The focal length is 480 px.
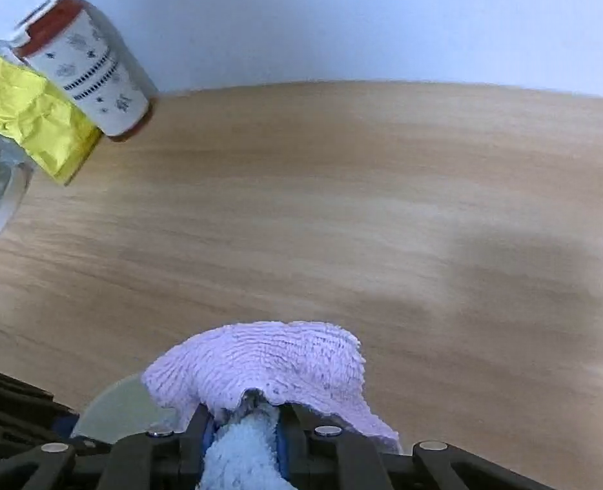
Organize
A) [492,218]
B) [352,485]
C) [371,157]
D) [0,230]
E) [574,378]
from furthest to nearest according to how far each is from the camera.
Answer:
[0,230] → [371,157] → [492,218] → [574,378] → [352,485]

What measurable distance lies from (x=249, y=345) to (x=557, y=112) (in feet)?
1.034

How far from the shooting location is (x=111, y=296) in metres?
0.393

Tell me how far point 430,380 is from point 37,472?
0.740 feet

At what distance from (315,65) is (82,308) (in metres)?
0.306

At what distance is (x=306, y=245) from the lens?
343 mm

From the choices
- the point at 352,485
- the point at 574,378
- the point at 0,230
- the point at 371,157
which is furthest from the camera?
the point at 0,230

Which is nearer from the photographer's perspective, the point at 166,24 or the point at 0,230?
the point at 166,24

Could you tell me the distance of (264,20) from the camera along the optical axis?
1.317 ft

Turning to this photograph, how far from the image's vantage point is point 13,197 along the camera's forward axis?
0.551 meters

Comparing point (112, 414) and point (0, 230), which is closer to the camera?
point (112, 414)

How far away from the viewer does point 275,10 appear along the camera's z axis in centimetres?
38.6

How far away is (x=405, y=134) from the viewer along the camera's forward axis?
367 mm

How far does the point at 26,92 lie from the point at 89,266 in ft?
0.814

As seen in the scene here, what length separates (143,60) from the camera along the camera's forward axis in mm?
499

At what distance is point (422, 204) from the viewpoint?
1.066 feet

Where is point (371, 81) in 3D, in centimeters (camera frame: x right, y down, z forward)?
(6.5, -14.9, 41.9)

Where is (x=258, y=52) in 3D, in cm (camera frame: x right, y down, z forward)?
(-3.7, -18.6, 44.1)

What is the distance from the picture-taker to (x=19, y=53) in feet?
1.331

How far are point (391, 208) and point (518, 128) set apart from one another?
119 millimetres

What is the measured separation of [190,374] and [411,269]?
0.201 meters

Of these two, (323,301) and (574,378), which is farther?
(323,301)

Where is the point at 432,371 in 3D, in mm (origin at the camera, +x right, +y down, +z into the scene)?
(75, 69, 260)
